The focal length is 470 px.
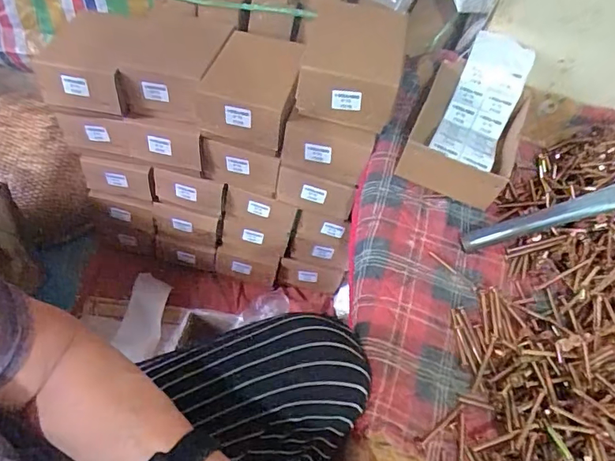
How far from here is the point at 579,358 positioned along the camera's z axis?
48.8 centimetres

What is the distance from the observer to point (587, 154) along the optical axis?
27.27 inches

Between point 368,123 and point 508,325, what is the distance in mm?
328

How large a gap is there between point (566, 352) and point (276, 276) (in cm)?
60.6

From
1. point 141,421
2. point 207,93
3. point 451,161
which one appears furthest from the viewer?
point 207,93

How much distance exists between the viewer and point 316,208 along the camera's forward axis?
81.3 centimetres

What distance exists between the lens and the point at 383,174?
0.654 meters

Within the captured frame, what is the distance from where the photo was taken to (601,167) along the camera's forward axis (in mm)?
644

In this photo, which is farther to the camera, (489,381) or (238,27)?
(238,27)

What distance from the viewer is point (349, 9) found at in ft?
2.498

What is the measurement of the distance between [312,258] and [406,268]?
1.333ft

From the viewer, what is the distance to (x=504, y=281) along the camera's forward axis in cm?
58.3

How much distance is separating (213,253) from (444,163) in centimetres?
53.6

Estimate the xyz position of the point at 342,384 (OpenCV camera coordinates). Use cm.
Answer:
(2.9, 13.1, 40.5)

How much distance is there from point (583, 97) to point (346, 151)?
1.245 ft

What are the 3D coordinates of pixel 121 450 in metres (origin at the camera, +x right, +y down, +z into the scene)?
(-0.122, 0.144, 0.304)

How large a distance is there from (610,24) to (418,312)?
500 mm

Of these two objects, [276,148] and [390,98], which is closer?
[390,98]

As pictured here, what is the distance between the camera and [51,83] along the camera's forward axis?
0.687 meters

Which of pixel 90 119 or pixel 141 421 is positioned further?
pixel 90 119

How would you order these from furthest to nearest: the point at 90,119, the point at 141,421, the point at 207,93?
1. the point at 90,119
2. the point at 207,93
3. the point at 141,421

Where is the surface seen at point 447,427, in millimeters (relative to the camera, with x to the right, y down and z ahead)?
(134, 189, 458)

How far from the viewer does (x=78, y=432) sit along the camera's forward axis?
0.309 meters
